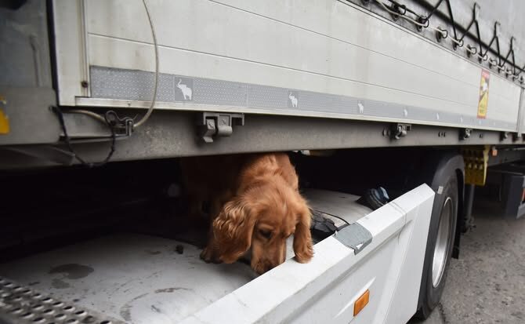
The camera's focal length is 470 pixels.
Distance from camera: which is greater, the truck tire or the metal latch seen at column 218, row 124?

truck tire

Decide: the wheel rim or the truck tire, larger in actual size.

truck tire

From the image, estimate how long the metal latch seen at column 218, row 124 really is. Answer in meters. Digits only.

0.12

What is the true 3D distance from the truck tire seen at column 439, row 246 to the metal latch seen at column 218, row 124 in meters? Digits only.

2.32

